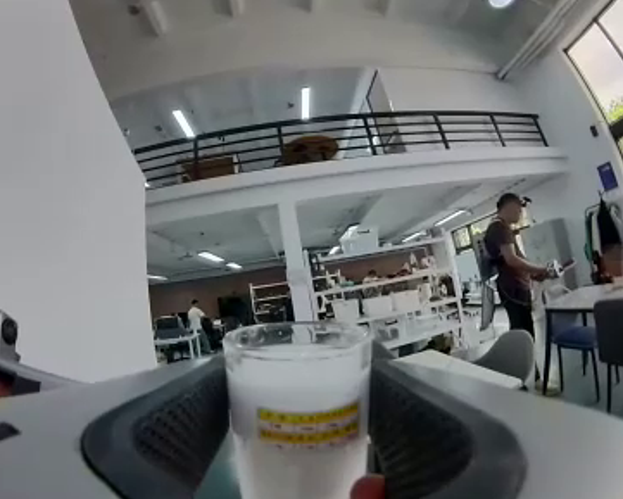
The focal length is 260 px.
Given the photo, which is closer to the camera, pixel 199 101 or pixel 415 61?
pixel 415 61

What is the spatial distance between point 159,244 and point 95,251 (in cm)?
417.3

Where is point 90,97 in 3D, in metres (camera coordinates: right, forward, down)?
(-1.032, 0.873, -0.713)

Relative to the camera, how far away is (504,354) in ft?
4.073

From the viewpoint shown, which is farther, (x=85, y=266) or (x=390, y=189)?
(x=390, y=189)

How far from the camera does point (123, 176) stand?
120.9cm

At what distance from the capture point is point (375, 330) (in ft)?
11.687

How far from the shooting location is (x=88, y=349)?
77.5 cm

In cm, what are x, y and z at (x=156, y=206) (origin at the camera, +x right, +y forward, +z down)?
(-214.0, 321.7, -58.8)

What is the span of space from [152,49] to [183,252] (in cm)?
425.8

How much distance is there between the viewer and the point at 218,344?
791.5 cm

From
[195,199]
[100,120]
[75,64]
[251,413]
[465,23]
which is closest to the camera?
[251,413]

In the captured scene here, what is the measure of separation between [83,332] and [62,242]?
0.348 metres

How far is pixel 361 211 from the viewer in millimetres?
5173

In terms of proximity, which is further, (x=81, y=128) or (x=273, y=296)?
(x=273, y=296)

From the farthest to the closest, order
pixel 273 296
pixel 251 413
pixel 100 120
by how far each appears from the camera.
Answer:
pixel 273 296 > pixel 100 120 > pixel 251 413

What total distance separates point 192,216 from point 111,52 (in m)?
4.377

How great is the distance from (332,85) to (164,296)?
823.6 cm

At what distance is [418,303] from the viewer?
3.313 m

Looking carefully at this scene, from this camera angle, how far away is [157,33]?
3.630 meters

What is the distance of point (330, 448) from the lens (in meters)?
0.107

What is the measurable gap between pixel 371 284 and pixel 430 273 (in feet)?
2.744

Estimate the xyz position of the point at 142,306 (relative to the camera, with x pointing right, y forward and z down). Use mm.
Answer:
(-943, 1283, 329)
